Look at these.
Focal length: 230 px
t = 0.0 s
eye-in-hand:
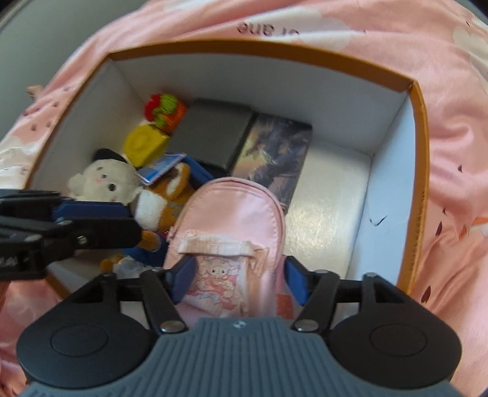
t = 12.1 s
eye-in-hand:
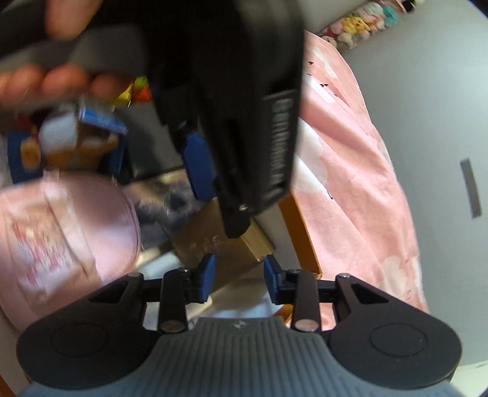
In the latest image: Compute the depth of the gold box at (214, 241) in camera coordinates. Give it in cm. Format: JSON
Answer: {"estimate_cm": 16.3}
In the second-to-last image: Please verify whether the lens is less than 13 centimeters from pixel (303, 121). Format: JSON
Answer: {"estimate": false}
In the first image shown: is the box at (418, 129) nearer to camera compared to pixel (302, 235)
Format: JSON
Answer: {"estimate": true}
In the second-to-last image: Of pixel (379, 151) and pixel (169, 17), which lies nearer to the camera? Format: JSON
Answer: {"estimate": "pixel (379, 151)"}
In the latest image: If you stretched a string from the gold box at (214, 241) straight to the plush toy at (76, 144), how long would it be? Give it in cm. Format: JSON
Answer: {"estimate_cm": 11.7}
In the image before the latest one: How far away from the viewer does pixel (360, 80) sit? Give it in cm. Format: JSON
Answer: {"estimate_cm": 11.9}
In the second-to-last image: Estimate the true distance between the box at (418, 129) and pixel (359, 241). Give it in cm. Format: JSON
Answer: {"estimate_cm": 11.0}
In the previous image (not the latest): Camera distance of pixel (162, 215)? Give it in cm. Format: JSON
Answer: {"estimate_cm": 16.3}
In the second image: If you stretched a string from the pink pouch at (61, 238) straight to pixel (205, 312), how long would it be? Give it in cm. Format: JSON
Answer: {"estimate_cm": 12.7}
